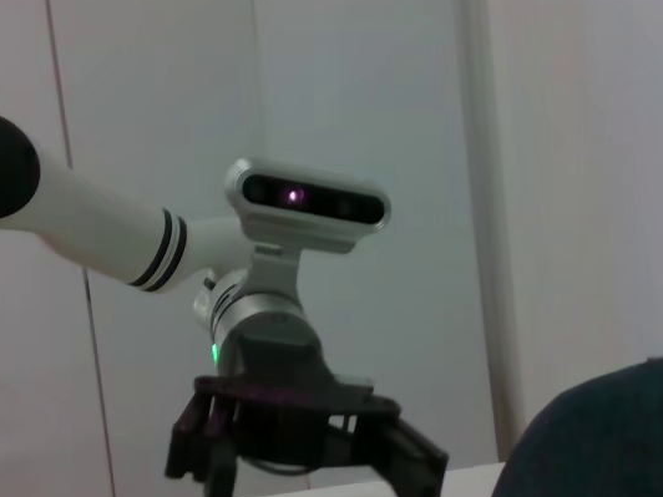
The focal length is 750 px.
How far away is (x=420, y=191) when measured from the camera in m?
1.447

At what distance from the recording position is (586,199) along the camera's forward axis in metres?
1.039

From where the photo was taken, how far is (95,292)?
4.680 feet

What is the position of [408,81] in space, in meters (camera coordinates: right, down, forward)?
(0.146, -0.317, 1.448)

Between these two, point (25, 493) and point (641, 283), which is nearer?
point (641, 283)

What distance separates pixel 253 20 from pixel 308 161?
0.279m

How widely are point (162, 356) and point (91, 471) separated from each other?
0.838 feet

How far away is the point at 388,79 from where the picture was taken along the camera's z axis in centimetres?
144.4

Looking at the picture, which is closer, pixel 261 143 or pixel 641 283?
pixel 641 283

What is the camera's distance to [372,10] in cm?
143.9

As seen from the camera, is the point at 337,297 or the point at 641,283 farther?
the point at 337,297

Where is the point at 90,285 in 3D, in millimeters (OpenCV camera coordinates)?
(-456, 71, 1426)

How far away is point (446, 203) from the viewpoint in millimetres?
1450

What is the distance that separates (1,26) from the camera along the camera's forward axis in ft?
4.505

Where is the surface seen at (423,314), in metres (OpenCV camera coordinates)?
(0.176, 0.127, 1.451)

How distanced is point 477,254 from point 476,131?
0.773 feet

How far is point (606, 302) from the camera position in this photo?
1.009 meters

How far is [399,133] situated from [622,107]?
0.563 m

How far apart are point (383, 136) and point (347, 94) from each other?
105mm

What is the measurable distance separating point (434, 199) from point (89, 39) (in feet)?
2.315

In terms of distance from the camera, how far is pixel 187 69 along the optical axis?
4.646ft
